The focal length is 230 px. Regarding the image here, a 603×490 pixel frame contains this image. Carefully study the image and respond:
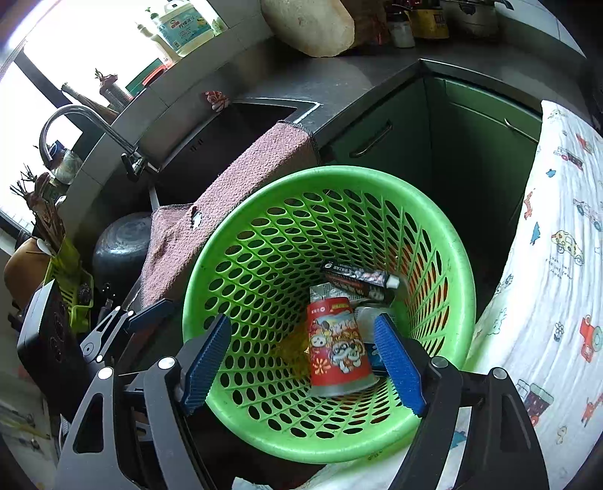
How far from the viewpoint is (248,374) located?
0.237 m

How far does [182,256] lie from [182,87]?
0.583 metres

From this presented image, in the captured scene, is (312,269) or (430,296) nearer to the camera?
(430,296)

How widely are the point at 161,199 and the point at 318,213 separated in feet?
1.433

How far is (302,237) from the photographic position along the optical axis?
308mm

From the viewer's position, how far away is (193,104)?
0.546 m

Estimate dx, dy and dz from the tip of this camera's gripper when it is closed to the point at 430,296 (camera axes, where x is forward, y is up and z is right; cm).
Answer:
(7.1, -0.3, 12.7)

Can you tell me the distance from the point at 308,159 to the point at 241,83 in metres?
0.530

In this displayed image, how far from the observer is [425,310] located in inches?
8.75

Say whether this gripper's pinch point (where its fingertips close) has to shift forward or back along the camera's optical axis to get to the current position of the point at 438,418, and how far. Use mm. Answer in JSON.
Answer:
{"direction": "back", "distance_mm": 82}

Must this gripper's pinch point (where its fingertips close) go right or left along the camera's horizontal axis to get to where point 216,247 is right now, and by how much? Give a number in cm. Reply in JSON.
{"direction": "left", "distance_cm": 9.7}

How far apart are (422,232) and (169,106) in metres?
0.746

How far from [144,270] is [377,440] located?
41.6 centimetres

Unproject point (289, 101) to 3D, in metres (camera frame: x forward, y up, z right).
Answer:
(0.397, 0.318, -0.023)

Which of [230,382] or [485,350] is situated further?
[230,382]

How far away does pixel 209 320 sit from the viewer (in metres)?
0.241

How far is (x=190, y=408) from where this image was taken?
62 millimetres

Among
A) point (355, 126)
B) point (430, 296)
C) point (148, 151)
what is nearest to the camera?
point (430, 296)

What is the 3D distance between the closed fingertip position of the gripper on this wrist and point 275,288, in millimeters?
213

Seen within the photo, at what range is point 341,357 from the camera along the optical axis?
0.259 metres

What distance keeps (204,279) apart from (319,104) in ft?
1.134

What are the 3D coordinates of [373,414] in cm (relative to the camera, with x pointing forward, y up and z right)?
(15.7, -13.4, 6.2)

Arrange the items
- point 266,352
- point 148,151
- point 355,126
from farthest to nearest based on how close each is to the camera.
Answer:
point 148,151, point 355,126, point 266,352

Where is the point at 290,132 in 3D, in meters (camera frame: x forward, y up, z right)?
(0.331, 0.198, -0.017)

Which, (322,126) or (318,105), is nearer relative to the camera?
(322,126)

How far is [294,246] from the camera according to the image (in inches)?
12.46

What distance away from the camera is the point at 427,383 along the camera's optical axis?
0.066 meters
